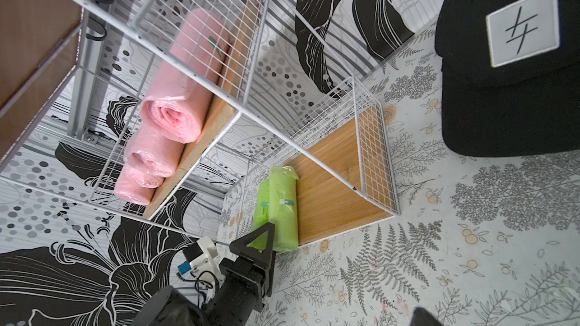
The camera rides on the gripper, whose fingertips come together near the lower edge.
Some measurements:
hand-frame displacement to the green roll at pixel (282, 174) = Left by 3.8 cm, down by 11.6 cm and forward by 37.9 cm
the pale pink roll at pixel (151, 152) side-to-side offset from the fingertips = Left by 15.0 cm
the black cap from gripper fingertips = 31.3 cm
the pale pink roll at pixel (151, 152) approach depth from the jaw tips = 16.4 cm
